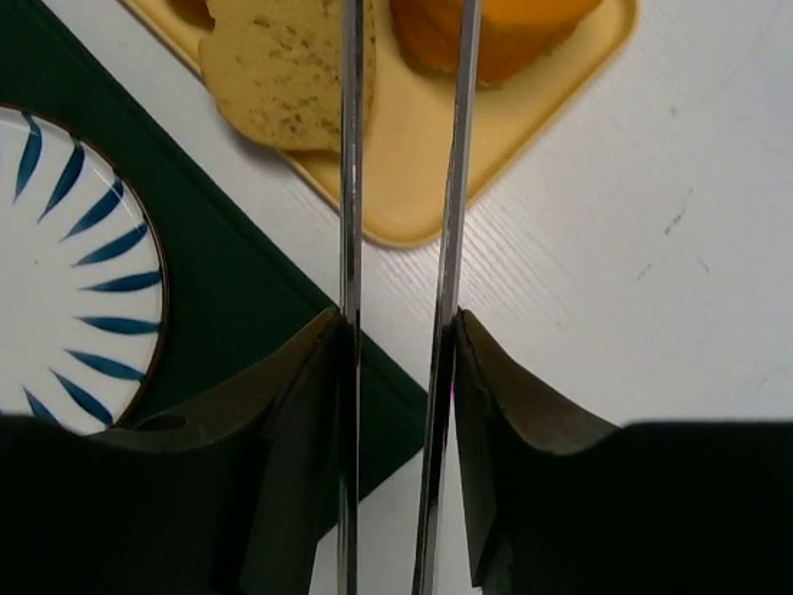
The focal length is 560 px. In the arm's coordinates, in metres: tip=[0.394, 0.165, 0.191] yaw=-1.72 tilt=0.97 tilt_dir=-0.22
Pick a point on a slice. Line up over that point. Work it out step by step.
Slice: at (286, 36)
Where the gripper would land: (379, 313)
Gap right in the image ~ -0.050 m
Gap up in the image ~ 0.137 m
Image right, in the arm's axes = (cos(yaw), sin(yaw)) = (cos(-1.72), sin(-1.72)) = (-0.149, -0.989)
Image up, in the arm's axes = (-sin(yaw), cos(yaw)) = (0.989, -0.149)
Move = gap right * image right + gap up * image up = -0.050 * (-0.149, -0.989) + 0.137 * (0.989, -0.149) = (0.143, 0.029) m
New position = tip + move = (0.394, 0.165) + (0.143, 0.029) = (0.537, 0.194) m
Distance to move = sqrt(0.143**2 + 0.029**2) = 0.146 m
Lined up already (within 0.02 m)? 0.146 >= 0.02, so no
